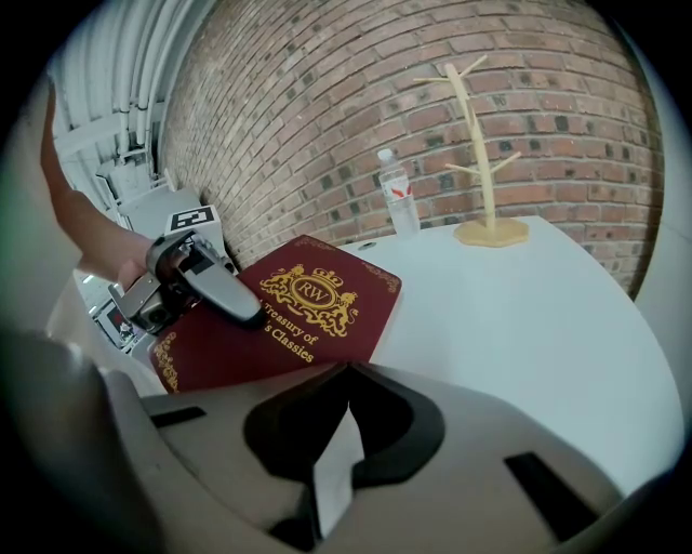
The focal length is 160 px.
Estimate how far from the lens the spot at [439, 268] is.
(A) 13 centimetres
(B) 25 centimetres
(C) 6 centimetres
(D) 48 centimetres
=> B
The spot at [409, 291] is how far from the camera?
(A) 23 centimetres
(B) 41 centimetres
=> A
the spot at [308, 221] vs the spot at [295, 391], which is further away
(A) the spot at [295, 391]
(B) the spot at [308, 221]
=> B
Would you say the spot at [441, 292] is behind the spot at [423, 371], depth-wise, from the camera's view?
(A) Yes
(B) No
=> A
Can you tell how far the spot at [476, 272] is from the camera?
(A) 46 centimetres
(B) 30 centimetres
(C) 20 centimetres
=> C
What's the spatial distance between the spot at [439, 268] and the spot at [476, 272]?
(A) 2 centimetres
(B) 3 centimetres
(C) 4 centimetres
(D) 6 centimetres
=> D
